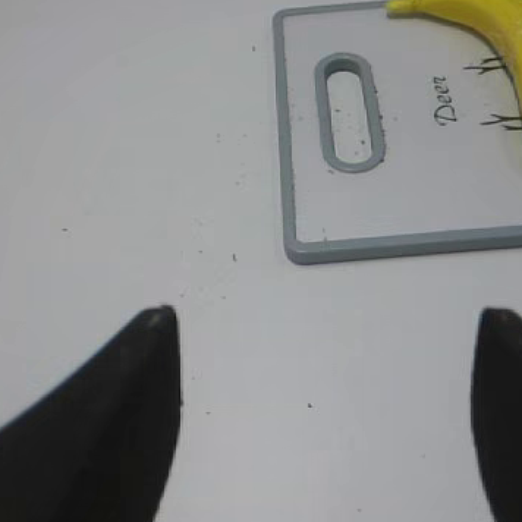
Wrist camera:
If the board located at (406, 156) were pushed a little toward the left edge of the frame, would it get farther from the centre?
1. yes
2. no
2
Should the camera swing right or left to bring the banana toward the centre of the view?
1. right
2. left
1
